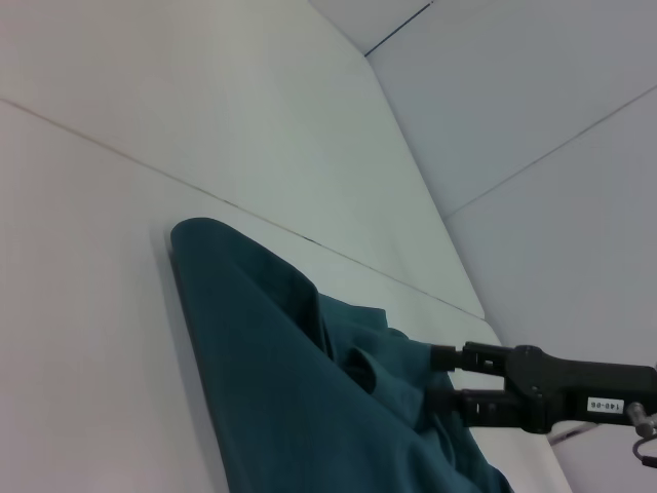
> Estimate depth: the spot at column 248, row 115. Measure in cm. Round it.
62 cm
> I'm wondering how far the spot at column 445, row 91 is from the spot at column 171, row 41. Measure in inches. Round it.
25 in
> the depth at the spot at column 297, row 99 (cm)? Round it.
76 cm
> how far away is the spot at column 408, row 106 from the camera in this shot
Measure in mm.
1119 mm
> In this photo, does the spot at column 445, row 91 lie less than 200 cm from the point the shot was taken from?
yes
